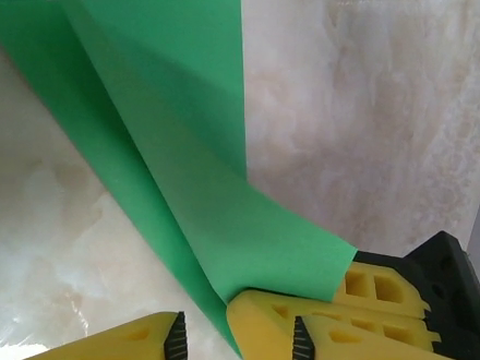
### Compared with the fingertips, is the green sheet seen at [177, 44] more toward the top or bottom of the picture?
top

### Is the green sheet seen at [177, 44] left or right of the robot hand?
left

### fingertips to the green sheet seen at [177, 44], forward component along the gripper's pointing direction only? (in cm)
6.6

